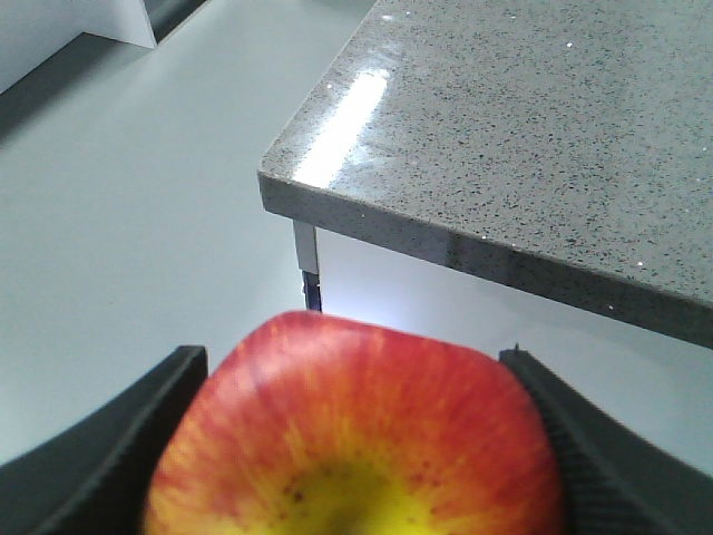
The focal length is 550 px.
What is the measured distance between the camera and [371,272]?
0.415 metres

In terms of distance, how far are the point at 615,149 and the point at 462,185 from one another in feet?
0.393

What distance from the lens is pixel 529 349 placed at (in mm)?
404

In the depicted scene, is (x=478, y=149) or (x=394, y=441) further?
(x=478, y=149)

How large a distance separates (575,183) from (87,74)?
6.420 ft

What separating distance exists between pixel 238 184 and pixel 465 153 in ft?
4.112

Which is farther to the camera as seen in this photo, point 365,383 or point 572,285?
point 572,285

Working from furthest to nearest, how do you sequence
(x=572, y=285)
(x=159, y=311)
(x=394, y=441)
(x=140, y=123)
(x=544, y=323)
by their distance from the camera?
1. (x=140, y=123)
2. (x=159, y=311)
3. (x=544, y=323)
4. (x=572, y=285)
5. (x=394, y=441)

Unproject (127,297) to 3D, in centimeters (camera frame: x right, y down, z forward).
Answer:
(-54.8, 11.6, 132.6)

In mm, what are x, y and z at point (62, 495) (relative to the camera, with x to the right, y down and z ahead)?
(-36, 30, 68)

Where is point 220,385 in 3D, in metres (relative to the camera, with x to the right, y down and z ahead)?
(-0.022, 0.022, 0.090)

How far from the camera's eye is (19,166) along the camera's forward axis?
1.617 m

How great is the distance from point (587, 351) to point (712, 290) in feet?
0.292

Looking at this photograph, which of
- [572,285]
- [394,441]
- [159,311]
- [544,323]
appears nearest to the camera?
[394,441]

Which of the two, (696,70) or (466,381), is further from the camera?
(696,70)

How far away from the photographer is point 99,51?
2.003m

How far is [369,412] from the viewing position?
0.085 metres

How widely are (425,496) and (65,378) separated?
4.287 ft

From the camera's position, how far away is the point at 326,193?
0.370 m

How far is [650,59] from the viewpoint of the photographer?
477 mm

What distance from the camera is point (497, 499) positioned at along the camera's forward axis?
3.06 inches

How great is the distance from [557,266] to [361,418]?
28.1 cm

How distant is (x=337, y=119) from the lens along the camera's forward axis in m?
0.420
